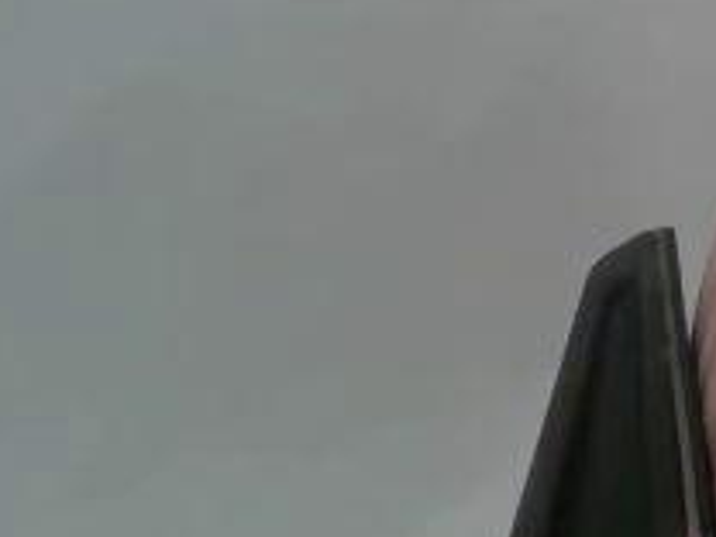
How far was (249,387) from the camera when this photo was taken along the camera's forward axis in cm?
24.6

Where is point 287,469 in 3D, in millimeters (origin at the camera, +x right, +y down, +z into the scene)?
(-15, 47, 269)

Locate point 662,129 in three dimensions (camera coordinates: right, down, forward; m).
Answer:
(0.064, -0.030, 0.232)

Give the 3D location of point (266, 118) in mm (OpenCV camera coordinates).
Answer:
(-14, -25, 204)

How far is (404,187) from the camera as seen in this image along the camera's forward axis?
0.222 metres

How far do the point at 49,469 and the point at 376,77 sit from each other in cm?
10.7

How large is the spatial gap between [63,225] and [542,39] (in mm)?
91

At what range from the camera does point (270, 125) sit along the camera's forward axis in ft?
0.668

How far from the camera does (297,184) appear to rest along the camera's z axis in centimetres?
21.3

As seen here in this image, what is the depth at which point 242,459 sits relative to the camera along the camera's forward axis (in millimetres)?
262

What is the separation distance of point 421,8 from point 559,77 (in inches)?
1.32

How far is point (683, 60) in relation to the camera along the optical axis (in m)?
0.221

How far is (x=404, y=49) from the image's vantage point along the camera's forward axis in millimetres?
201

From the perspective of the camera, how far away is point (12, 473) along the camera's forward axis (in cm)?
24.2

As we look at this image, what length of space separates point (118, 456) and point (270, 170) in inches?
3.00

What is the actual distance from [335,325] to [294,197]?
37mm

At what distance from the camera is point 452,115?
0.700 ft

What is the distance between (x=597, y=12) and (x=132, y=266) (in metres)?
0.096
